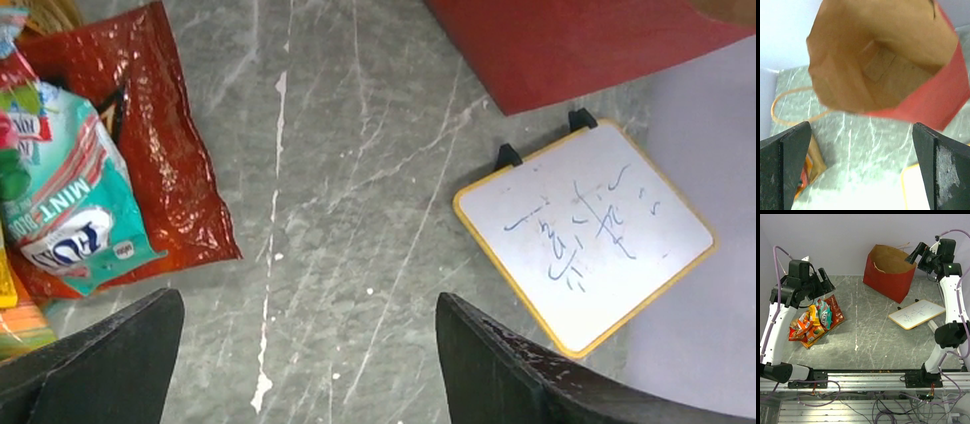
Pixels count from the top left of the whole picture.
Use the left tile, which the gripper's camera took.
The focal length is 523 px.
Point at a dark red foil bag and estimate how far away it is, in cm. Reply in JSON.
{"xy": [158, 141], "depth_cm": 33.7}
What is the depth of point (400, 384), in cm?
58.1
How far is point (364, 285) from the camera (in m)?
0.55
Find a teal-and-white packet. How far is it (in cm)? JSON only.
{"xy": [70, 200], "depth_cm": 29.9}
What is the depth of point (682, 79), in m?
0.80
